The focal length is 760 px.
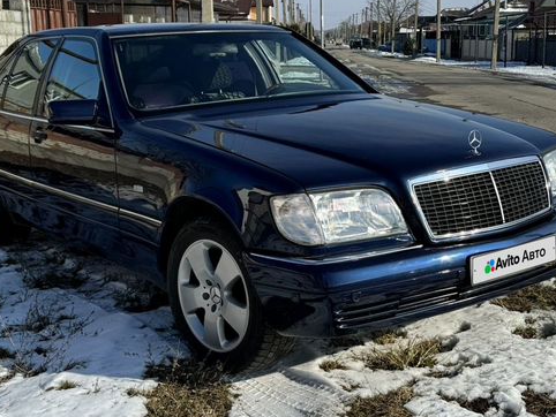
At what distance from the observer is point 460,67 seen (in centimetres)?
4245

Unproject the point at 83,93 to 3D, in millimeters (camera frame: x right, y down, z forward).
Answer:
(-1084, -641, 4254)

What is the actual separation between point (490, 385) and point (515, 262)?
0.52m

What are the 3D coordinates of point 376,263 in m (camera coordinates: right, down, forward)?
(0.38, 0.21, 2.91)

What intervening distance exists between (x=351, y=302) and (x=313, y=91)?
196 centimetres

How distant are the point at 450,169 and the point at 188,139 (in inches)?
46.6

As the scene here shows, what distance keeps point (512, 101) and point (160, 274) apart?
49.1 ft

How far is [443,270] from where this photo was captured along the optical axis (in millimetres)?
2991

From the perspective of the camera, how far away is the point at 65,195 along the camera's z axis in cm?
436

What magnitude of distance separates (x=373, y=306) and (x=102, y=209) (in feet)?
5.67

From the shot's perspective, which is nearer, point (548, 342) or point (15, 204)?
point (548, 342)

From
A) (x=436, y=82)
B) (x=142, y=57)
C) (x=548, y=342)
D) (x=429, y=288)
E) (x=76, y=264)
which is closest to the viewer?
(x=429, y=288)

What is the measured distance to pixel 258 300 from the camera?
305 centimetres

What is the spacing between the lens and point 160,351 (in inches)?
139

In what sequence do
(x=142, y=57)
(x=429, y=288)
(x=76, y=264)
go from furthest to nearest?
(x=76, y=264) > (x=142, y=57) > (x=429, y=288)

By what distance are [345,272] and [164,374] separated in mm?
989

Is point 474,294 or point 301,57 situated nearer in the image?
point 474,294

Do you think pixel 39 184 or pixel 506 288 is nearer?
pixel 506 288

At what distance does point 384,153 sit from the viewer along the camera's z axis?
10.5 ft

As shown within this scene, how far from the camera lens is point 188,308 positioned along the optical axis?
11.4 feet

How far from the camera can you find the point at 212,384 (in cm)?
319

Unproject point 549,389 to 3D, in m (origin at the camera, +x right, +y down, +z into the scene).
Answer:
(1.09, 0.73, 3.06)

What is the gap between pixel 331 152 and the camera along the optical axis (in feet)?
10.5
